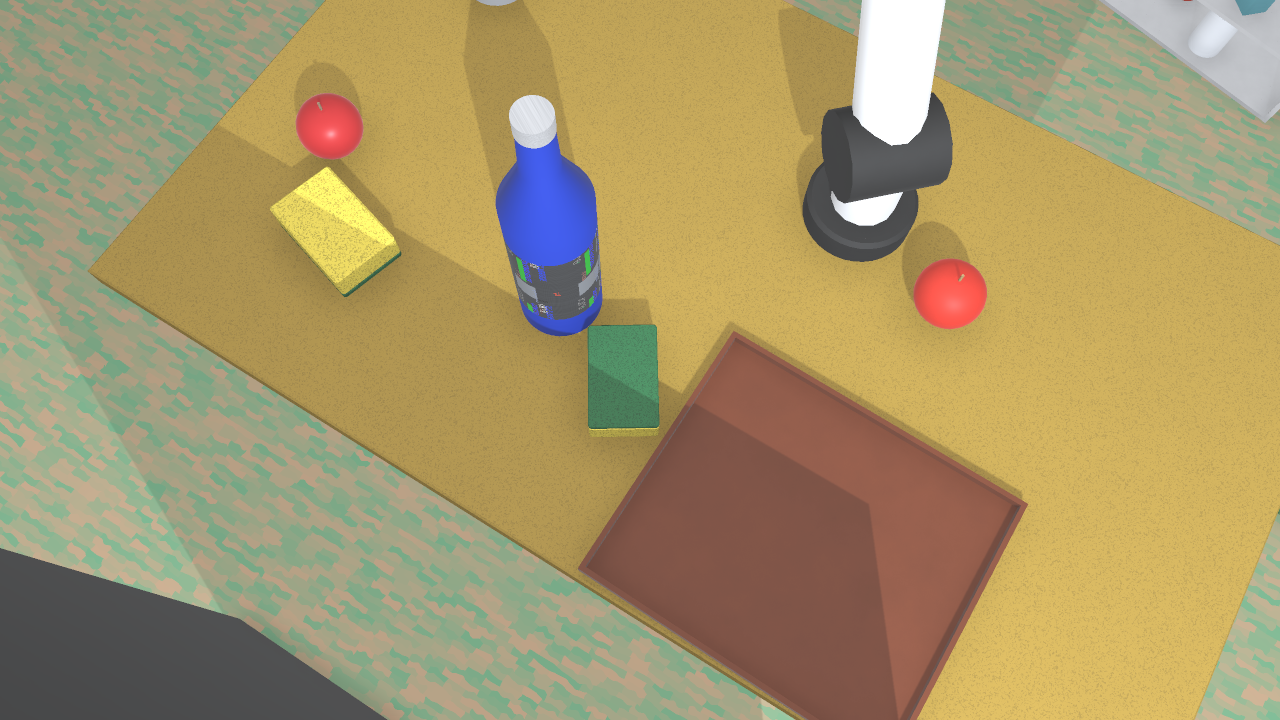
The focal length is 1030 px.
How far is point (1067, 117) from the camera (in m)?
2.078
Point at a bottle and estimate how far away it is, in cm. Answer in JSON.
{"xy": [549, 225], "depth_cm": 75.4}
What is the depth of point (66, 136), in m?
2.046
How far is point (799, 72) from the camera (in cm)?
104.2
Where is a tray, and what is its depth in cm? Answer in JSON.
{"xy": [805, 541], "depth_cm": 87.7}
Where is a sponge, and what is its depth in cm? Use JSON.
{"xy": [623, 381], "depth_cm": 89.3}
